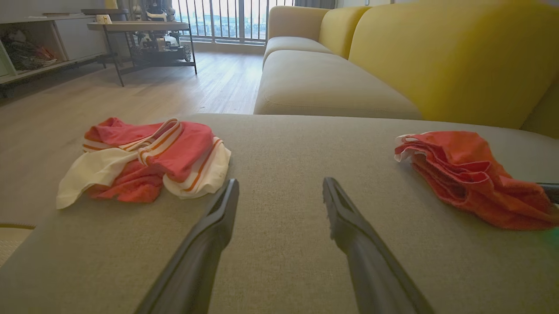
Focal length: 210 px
Looking at the surface at (279, 299) and the surface at (380, 140), the camera sits closer to the surface at (279, 299).
From the viewpoint, the surface at (403, 109) is farther than the surface at (251, 231) by approximately 0.500 m.
The z-distance from the camera to the surface at (208, 99) is 1.680 m.
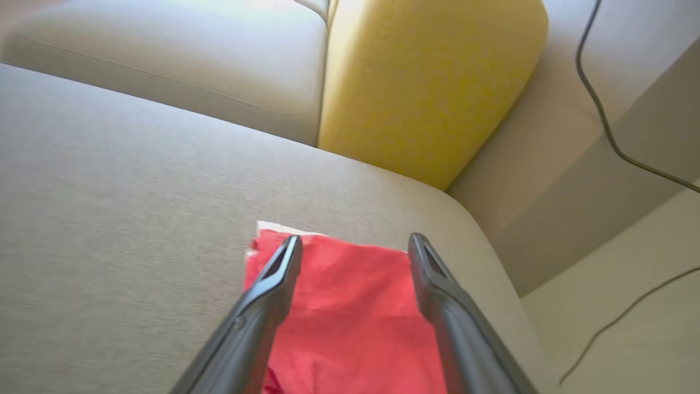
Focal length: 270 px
Looking at the surface at (107, 134) and the surface at (426, 38), the camera sits closer to the surface at (107, 134).
From the viewpoint, the surface at (453, 128) is farther than the surface at (215, 137) by approximately 0.137 m.
The z-distance from the camera to the surface at (625, 134) is 0.372 m.
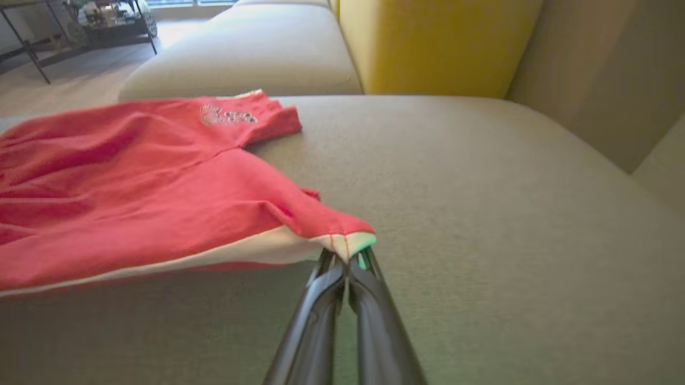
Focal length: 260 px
Looking at the surface at (524, 91) and the surface at (74, 93), the camera sits closer to the surface at (524, 91).
From the viewpoint, the surface at (156, 134) is farther than the surface at (599, 226) by approximately 0.042 m.
The z-distance from the camera to the surface at (457, 149) is 0.303 m.
